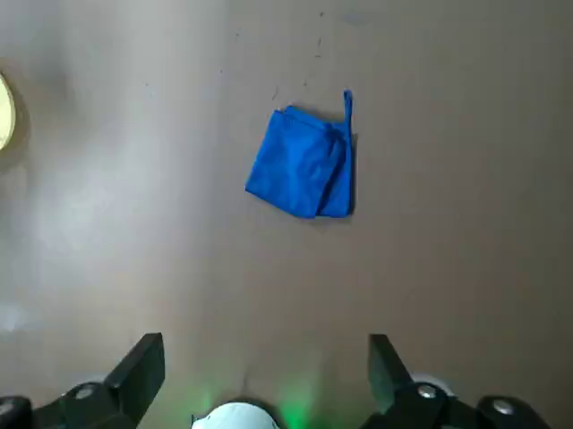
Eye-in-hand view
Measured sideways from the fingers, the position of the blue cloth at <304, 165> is 33 mm to the right.
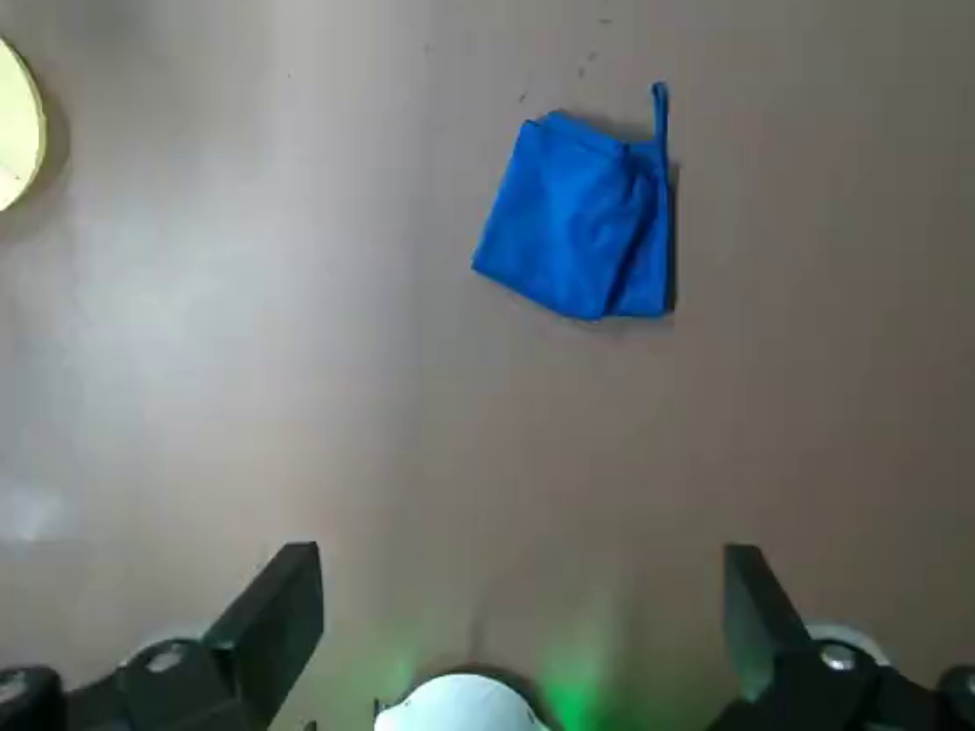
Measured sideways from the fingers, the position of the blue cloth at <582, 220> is 21 mm to the right.
